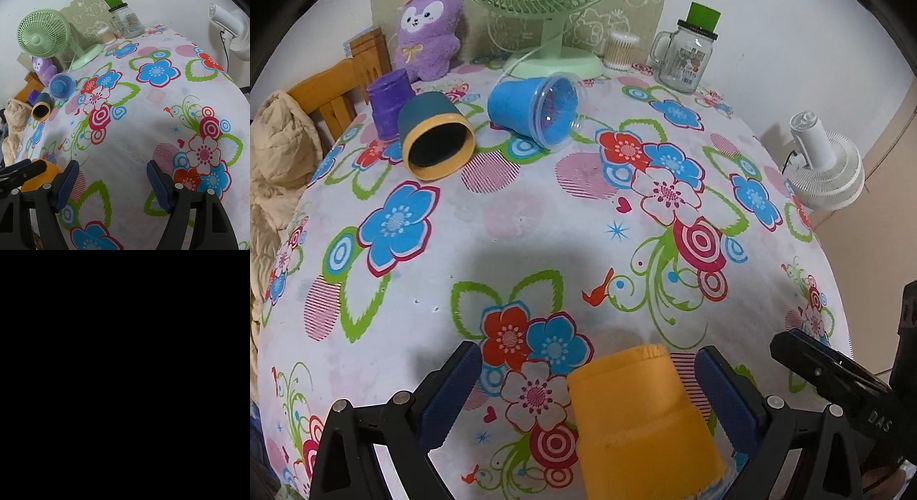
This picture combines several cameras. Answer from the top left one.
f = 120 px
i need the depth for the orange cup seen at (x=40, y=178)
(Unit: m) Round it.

Roughly 0.12 meters from the viewpoint.

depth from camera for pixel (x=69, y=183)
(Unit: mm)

The camera is 80 millimeters from pixel (x=69, y=183).

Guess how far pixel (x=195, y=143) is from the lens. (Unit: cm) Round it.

Around 11 centimeters.

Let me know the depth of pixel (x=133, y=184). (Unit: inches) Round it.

Pixel (x=133, y=184) sits about 5 inches away.

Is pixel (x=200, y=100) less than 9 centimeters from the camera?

no

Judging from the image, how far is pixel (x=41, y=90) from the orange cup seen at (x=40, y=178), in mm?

I get 706 millimeters.

